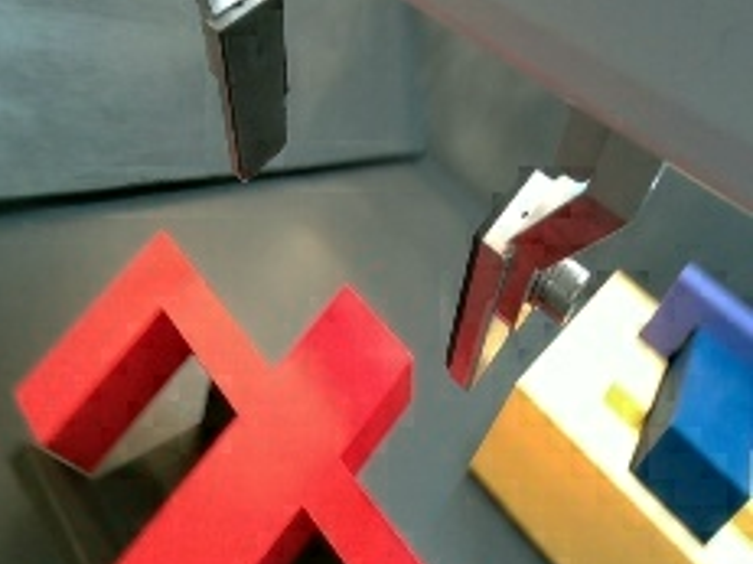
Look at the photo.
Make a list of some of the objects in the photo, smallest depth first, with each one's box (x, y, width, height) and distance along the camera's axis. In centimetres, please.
blue block: [632, 329, 121, 212], 22.7 cm
purple block: [642, 264, 111, 95], 32.9 cm

